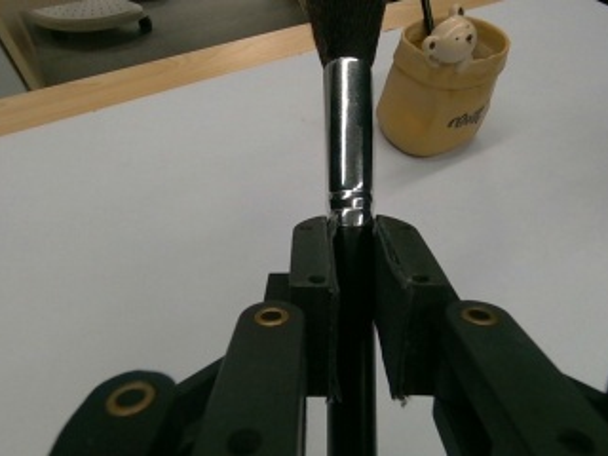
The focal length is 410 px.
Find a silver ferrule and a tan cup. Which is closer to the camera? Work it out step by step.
Silver ferrule: pixel (346, 71), depth ≈ 9.3 cm
Tan cup: pixel (434, 99), depth ≈ 28.0 cm
Depths: 9.3 < 28.0
Closer to the camera: silver ferrule
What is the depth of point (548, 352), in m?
0.220
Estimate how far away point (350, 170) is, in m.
0.090
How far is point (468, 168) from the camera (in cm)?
31.3
